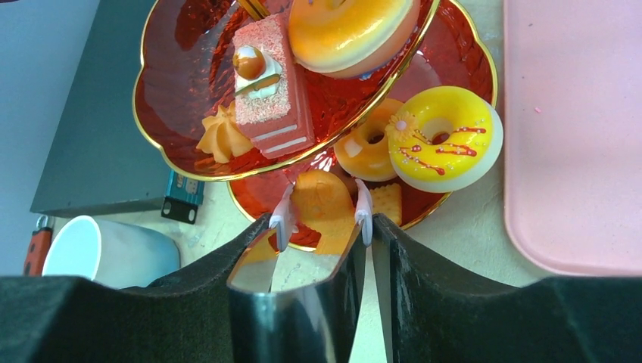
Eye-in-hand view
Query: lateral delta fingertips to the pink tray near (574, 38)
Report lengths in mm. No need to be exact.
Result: right: 178
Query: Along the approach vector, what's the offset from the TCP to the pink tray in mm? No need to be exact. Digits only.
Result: 146
